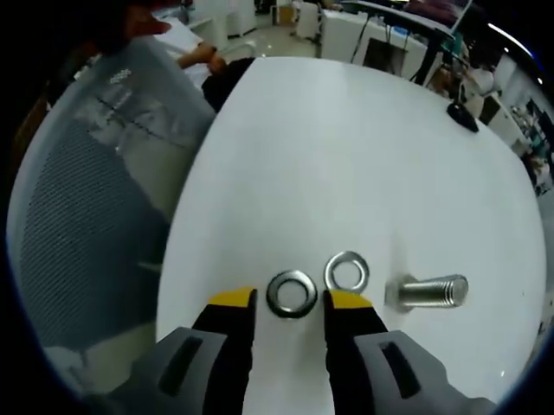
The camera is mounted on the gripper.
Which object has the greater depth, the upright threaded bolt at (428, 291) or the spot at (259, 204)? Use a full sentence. For the upright threaded bolt at (428, 291) versus the spot at (259, 204), the deeper object is the spot at (259, 204).
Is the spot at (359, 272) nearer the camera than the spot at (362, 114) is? Yes.
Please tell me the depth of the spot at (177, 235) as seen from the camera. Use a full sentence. The z-distance from the camera to the spot at (177, 235) is 14 cm.
